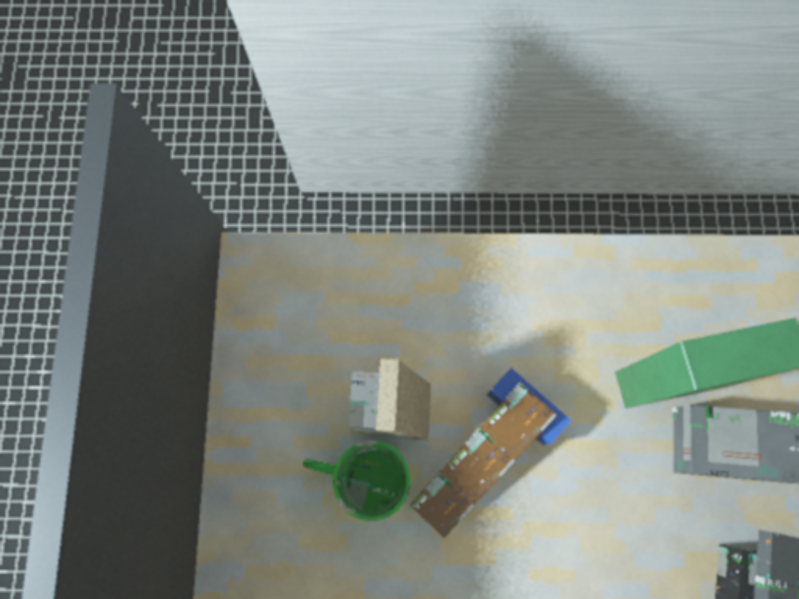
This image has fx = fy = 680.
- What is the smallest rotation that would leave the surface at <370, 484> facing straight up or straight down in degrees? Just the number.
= 0
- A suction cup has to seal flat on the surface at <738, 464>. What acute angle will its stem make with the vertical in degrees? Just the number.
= 0
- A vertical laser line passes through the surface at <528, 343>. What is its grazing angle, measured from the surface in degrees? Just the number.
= 90
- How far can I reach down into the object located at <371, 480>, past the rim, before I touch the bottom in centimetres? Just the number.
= 6.2
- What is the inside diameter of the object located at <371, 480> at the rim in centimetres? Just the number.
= 7.2
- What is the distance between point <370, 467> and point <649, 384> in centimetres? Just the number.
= 30.9
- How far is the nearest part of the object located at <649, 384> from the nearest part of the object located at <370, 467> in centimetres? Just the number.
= 25.3
